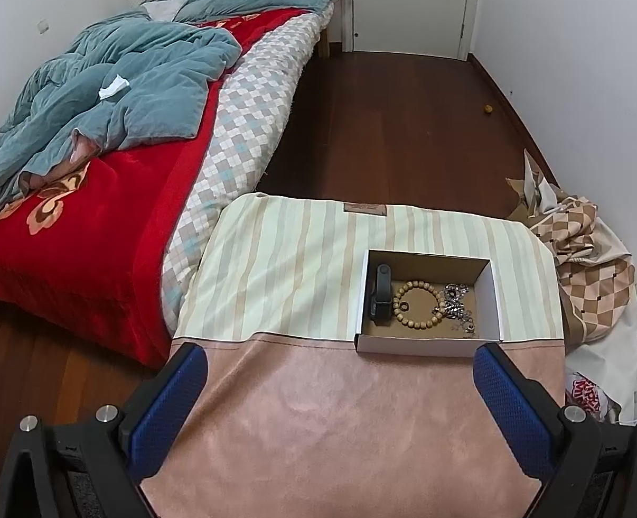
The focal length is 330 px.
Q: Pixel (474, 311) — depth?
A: 42.7 centimeters
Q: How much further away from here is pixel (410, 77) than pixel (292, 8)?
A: 44.8 centimeters
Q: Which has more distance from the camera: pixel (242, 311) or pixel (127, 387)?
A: pixel (127, 387)
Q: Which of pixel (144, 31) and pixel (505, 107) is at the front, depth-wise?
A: pixel (144, 31)
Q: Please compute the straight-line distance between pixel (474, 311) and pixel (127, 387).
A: 96.0 centimeters
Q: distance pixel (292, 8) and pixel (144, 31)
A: 83.2 centimeters
